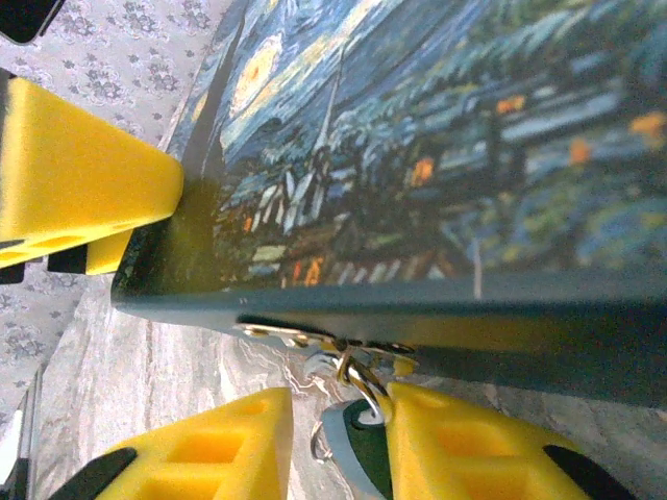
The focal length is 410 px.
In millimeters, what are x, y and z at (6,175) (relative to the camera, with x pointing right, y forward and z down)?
(-66, 81, -15)

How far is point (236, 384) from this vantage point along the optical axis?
0.193 meters

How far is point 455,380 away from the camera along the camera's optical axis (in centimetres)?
11.0

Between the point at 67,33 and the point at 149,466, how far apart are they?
0.699m

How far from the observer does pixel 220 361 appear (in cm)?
21.3

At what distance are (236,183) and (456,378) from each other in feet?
0.244

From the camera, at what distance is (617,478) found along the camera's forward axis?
0.079 meters

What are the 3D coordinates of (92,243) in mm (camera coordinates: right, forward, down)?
(-97, 161, -3)

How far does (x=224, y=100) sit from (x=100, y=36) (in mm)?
629

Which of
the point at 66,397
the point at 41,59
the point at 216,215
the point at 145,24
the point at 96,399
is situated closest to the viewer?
the point at 216,215

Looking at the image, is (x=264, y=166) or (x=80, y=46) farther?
(x=80, y=46)

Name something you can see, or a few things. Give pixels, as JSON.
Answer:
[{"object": "little brass hasp", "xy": [297, 333]}, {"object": "printed box", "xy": [438, 136]}]

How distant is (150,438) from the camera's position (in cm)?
6.8

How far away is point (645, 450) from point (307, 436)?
0.331ft

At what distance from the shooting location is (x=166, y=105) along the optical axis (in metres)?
0.652

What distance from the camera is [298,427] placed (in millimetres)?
150

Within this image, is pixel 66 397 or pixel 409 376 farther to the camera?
pixel 66 397

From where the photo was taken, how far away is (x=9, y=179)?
0.267ft
